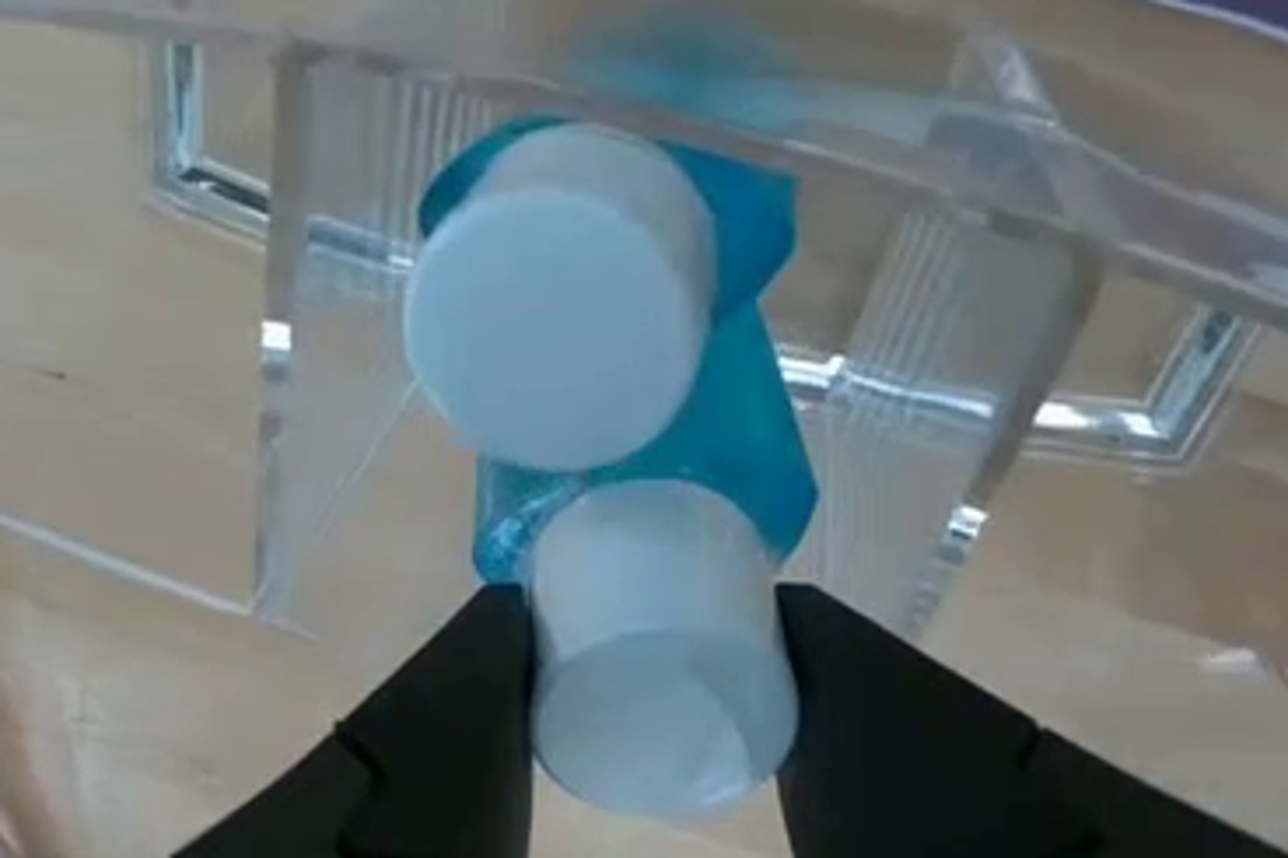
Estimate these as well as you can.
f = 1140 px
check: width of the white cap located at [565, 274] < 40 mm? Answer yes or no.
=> yes
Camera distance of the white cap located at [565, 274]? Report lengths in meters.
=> Its depth is about 0.083 m.
